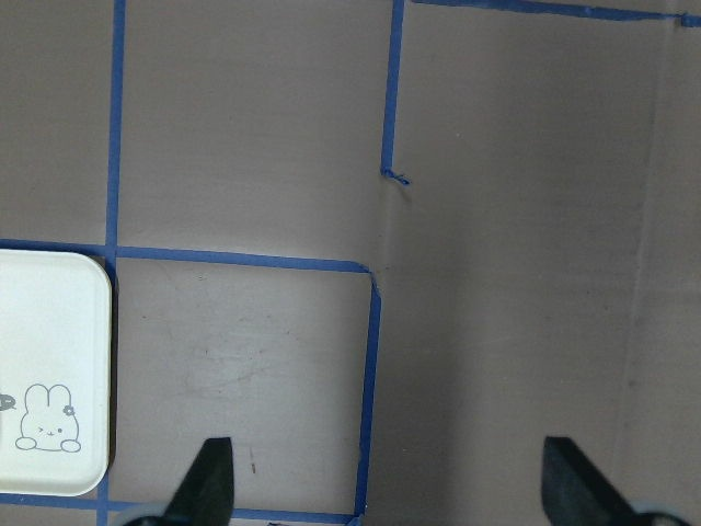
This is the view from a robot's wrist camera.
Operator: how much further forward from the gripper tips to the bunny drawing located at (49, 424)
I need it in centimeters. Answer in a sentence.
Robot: Looking down the gripper's axis, the fingertips are behind the bunny drawing located at (49, 424) by 29.2 cm.
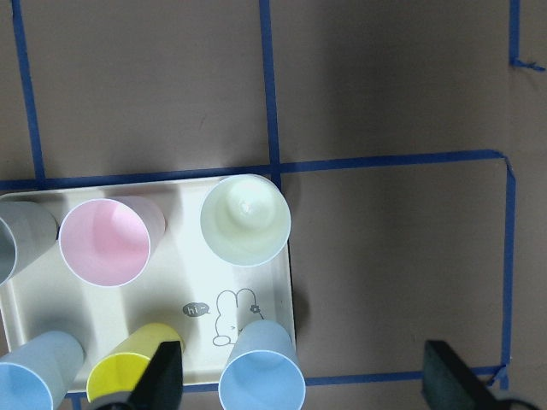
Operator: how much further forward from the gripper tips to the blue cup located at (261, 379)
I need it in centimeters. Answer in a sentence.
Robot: Looking down the gripper's axis, the fingertips are behind the blue cup located at (261, 379) by 23.7 cm.
